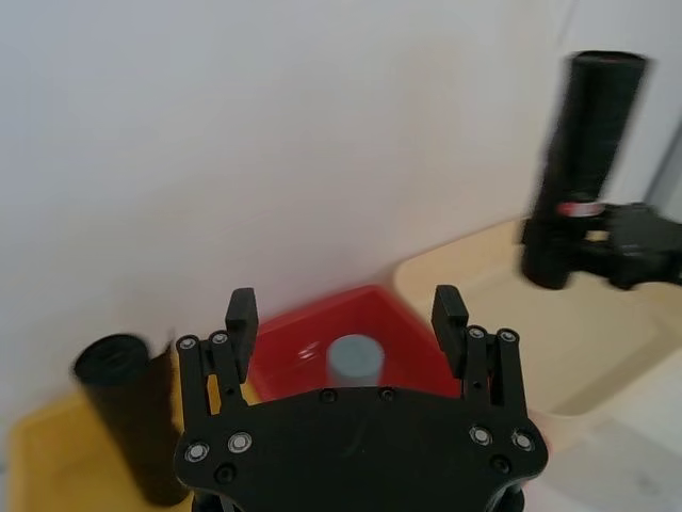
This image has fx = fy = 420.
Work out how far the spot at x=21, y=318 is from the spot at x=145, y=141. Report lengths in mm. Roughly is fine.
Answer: 167
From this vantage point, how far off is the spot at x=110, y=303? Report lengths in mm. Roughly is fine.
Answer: 354
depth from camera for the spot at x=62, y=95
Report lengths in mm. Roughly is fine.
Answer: 271
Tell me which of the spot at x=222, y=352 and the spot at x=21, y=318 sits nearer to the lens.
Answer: spot at x=222, y=352
